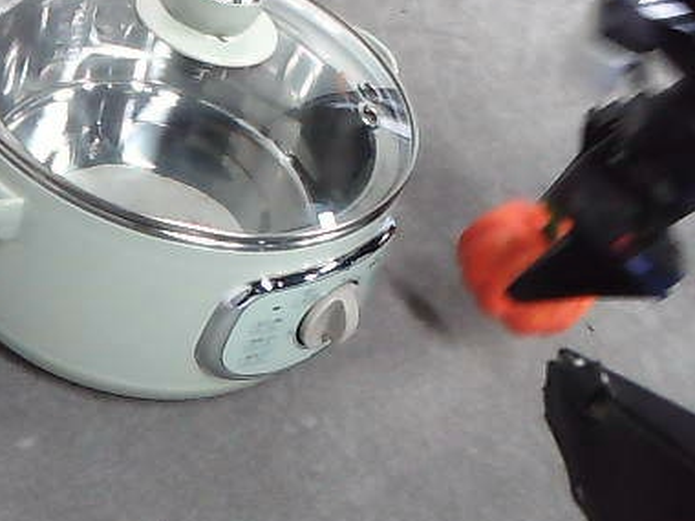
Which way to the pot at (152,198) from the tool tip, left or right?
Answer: Easy: left.
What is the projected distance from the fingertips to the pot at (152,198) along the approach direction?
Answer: About 38.5cm, forward only.
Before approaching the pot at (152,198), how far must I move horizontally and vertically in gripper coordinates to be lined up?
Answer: It's 7.6cm left and 10.5cm down.
